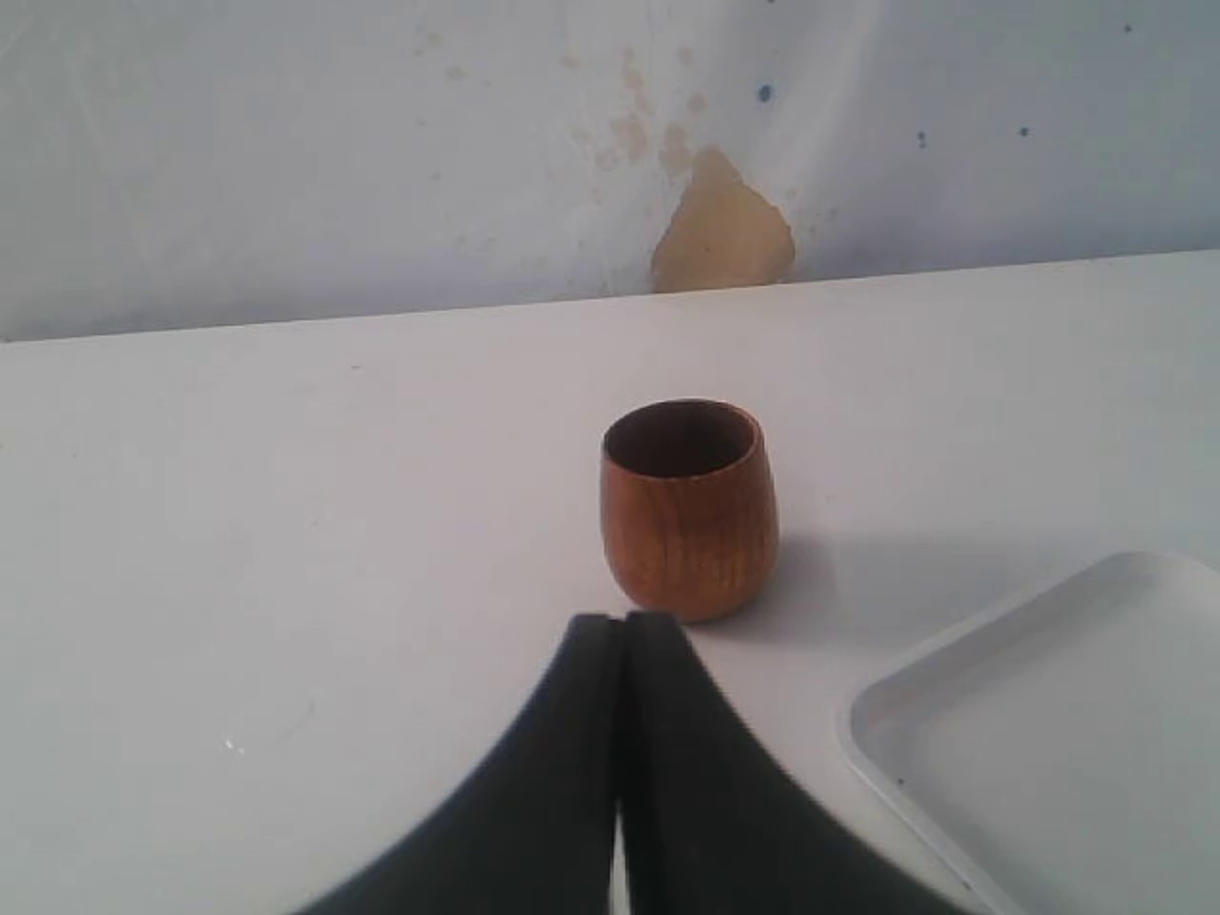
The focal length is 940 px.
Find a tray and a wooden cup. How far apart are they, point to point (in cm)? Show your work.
Tray: pixel (1068, 736), depth ≈ 32.2 cm
Wooden cup: pixel (691, 506), depth ≈ 35.9 cm
Offset across the image ≈ 14.5 cm
Depth offset = 35.9 - 32.2 = 3.7 cm
Total distance = sqrt(offset across the image^2 + depth offset^2) = sqrt(14.5^2 + 3.7^2) = 15.0 cm
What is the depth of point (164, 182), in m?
0.731
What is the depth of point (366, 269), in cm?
75.4
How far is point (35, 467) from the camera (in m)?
0.597
